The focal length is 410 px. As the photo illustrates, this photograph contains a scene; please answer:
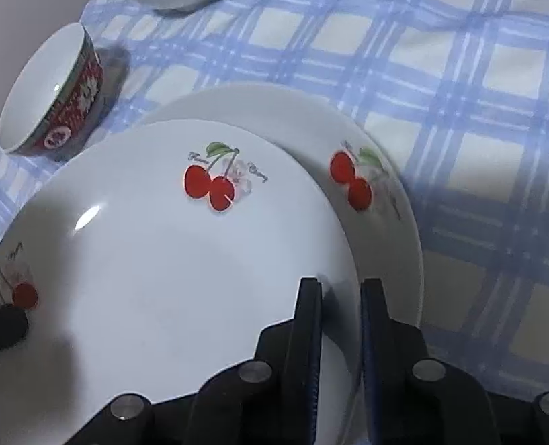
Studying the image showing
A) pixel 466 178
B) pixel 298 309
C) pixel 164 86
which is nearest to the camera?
pixel 298 309

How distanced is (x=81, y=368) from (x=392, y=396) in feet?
0.50

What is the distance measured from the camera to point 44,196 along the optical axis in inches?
7.33

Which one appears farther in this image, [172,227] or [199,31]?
[199,31]

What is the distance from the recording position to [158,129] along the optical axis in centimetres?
18.0

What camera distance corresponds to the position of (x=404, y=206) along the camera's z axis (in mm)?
149

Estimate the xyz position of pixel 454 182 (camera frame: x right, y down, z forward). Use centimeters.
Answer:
(7.8, -1.7, 16.7)

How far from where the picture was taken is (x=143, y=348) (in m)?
0.16

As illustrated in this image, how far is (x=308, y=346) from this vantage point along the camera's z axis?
9.3 centimetres

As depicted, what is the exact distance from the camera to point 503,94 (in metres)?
0.17

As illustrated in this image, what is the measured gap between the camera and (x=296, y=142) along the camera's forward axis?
181mm

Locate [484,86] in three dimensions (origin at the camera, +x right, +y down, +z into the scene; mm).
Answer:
(101, -66, 175)

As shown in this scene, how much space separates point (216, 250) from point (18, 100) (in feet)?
0.89

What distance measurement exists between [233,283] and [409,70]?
0.447 feet

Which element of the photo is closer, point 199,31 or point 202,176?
point 202,176

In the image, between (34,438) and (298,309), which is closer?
(298,309)

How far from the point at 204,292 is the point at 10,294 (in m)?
0.11

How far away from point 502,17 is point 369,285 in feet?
0.57

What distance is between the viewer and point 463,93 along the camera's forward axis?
0.18 m

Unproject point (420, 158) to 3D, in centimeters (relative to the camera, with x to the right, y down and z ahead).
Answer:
(6.6, -2.9, 17.9)

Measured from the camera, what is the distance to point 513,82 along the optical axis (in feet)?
0.55

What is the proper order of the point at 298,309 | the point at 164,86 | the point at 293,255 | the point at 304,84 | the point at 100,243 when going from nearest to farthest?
1. the point at 298,309
2. the point at 293,255
3. the point at 100,243
4. the point at 304,84
5. the point at 164,86
